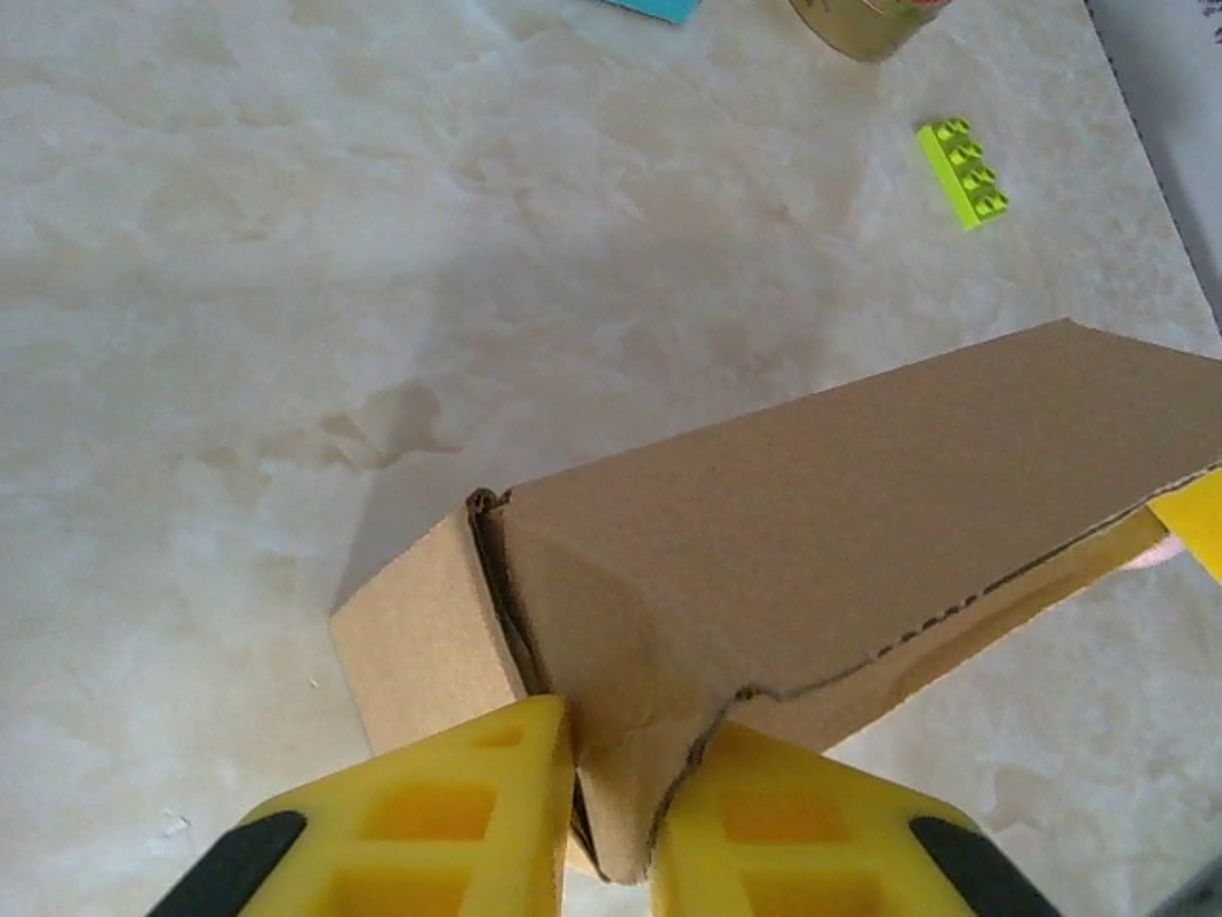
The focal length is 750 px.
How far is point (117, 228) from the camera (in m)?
0.23
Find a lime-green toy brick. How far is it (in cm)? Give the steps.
Pixel: (957, 157)
Endpoints: (939, 123), (988, 221)
Span in the image = √((988 - 939)² + (221 - 123)²) = 110 px
Real span ≈ 6.1 cm
Depth = focal length × real span / span in the image = 750 × 6.1 / 110 = 41.6 cm
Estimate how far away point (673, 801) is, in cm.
6.8
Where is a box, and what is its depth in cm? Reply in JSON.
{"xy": [783, 568], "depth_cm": 8.1}
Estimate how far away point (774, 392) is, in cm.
32.8
